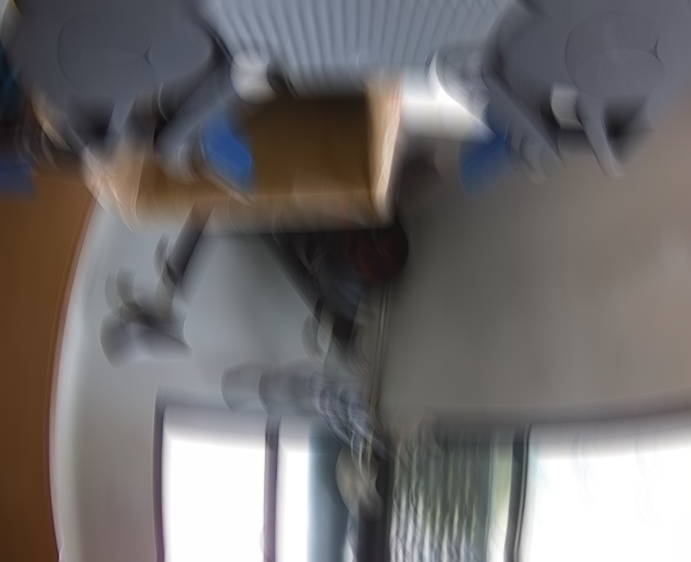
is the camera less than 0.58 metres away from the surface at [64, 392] No
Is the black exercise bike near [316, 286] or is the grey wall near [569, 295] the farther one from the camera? The black exercise bike
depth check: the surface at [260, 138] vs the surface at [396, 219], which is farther The surface at [396, 219]
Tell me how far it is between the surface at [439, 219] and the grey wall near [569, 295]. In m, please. ~0.7 metres
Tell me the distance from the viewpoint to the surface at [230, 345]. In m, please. ~1.3 metres
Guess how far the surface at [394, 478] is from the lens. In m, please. ~1.6 metres
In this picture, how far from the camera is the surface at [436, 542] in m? ~1.4 metres
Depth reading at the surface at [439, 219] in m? ~1.5 metres
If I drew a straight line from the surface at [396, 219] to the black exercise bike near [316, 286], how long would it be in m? ~0.5 metres
